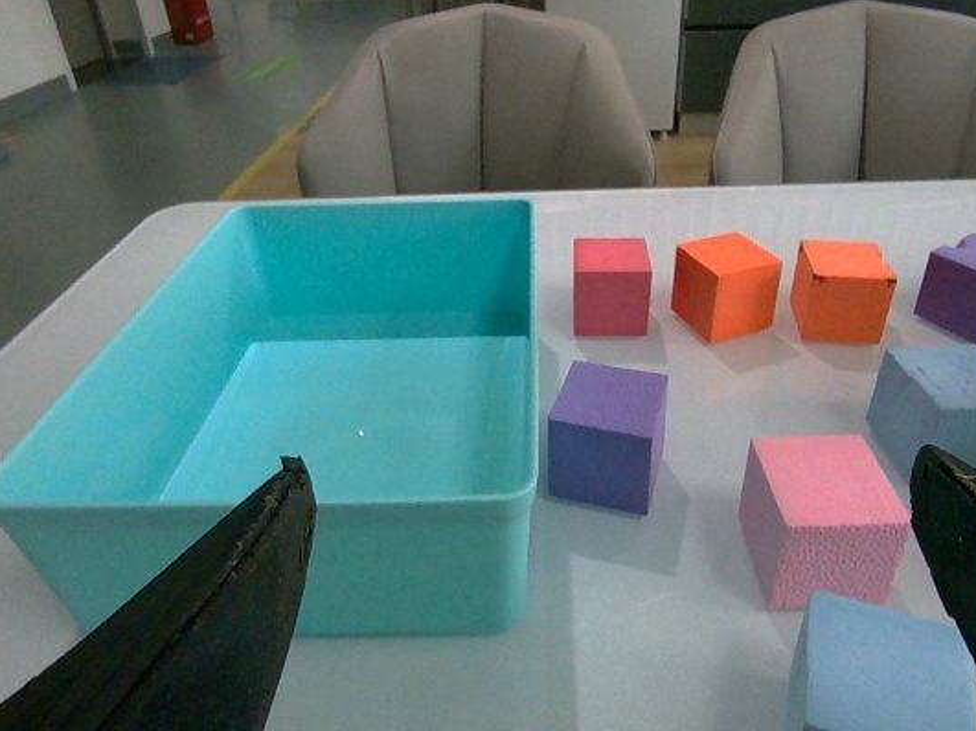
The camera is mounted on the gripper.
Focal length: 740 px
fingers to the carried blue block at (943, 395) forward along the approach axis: 0.25 m
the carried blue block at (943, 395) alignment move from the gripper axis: 0.23 m right, then 0.18 m down
